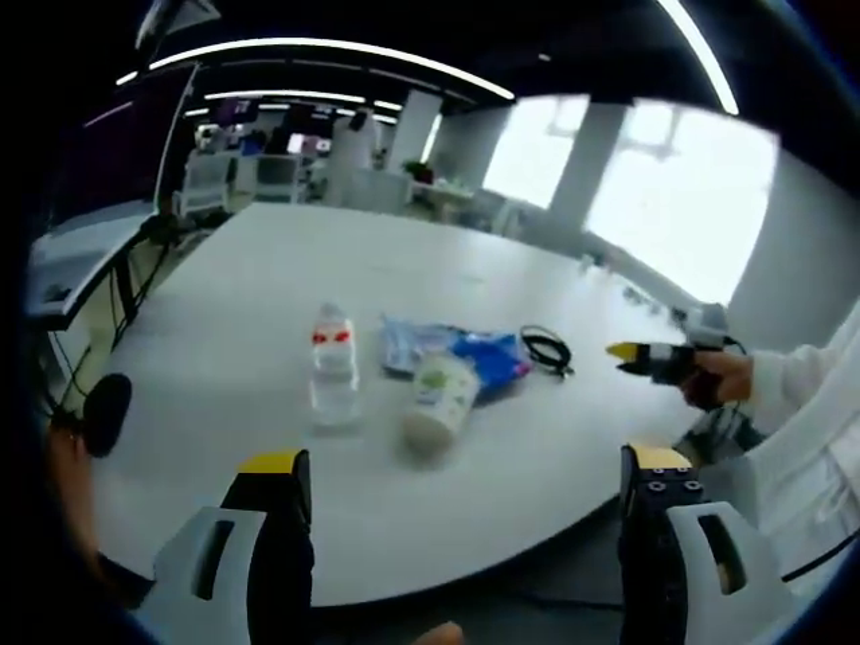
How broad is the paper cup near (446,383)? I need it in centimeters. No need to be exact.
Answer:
6 cm.
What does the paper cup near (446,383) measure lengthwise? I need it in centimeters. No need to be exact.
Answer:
10 cm.
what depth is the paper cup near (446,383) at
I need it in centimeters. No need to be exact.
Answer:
27 cm.
